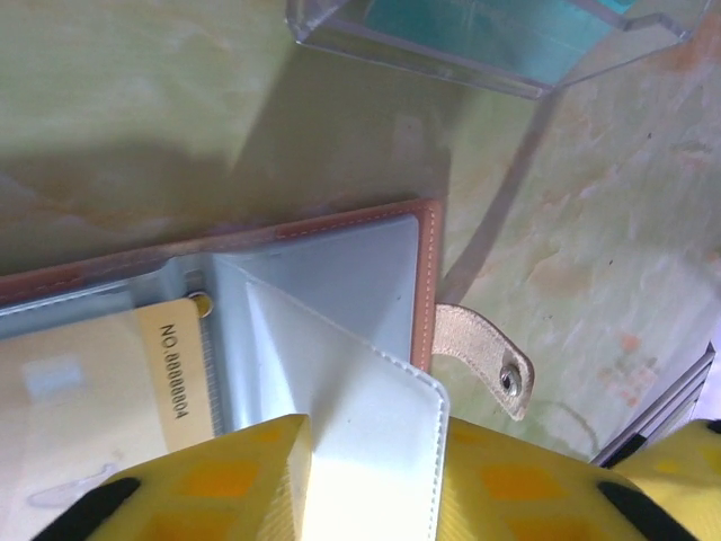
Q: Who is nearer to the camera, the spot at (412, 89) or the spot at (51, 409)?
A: spot at (51, 409)
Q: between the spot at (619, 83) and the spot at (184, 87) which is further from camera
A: spot at (619, 83)
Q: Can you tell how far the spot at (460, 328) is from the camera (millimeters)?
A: 164
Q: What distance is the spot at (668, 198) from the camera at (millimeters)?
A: 285
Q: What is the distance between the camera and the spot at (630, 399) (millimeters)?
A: 387
